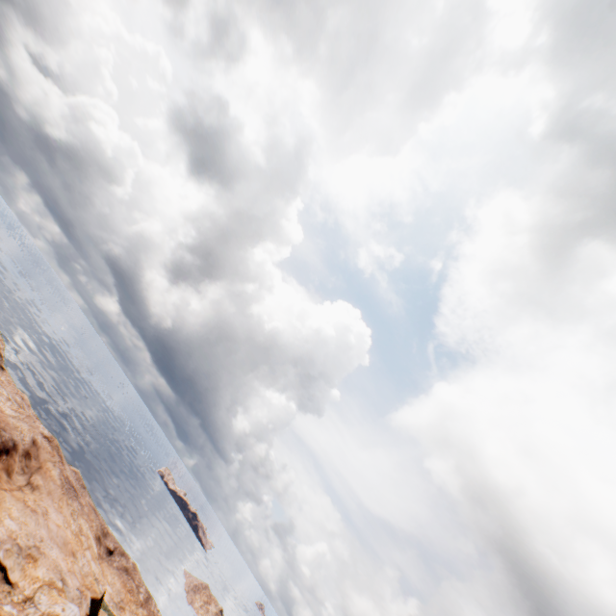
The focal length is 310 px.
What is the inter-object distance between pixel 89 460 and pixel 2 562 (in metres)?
71.9

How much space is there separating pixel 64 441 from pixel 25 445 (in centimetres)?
5790

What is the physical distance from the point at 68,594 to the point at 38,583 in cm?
415

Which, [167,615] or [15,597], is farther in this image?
[167,615]

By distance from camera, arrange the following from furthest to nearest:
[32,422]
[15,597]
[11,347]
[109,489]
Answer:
[109,489]
[11,347]
[32,422]
[15,597]

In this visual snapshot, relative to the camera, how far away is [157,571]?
2963 inches

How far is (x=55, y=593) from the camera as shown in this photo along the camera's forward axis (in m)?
20.8

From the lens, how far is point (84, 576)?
84.8 feet

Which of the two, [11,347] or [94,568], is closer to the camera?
[94,568]

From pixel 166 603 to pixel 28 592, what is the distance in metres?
70.3

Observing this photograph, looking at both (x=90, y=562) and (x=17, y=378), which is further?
(x=17, y=378)

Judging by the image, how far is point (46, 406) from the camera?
7181cm

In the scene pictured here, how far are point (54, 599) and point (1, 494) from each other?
766 centimetres

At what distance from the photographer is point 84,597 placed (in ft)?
79.9

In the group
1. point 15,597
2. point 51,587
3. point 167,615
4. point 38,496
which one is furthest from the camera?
point 167,615

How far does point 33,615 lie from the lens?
17.9 m

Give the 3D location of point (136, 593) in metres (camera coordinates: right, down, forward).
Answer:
(-21.20, 35.21, 38.00)

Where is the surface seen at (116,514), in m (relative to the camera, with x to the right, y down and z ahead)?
(-45.05, 48.68, 72.62)

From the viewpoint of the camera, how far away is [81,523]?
30.3m

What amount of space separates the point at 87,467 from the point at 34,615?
225 ft

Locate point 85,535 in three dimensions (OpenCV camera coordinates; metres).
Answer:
(-21.47, 21.93, 29.67)

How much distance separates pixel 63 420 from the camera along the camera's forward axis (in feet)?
251

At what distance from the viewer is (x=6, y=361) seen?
216 ft
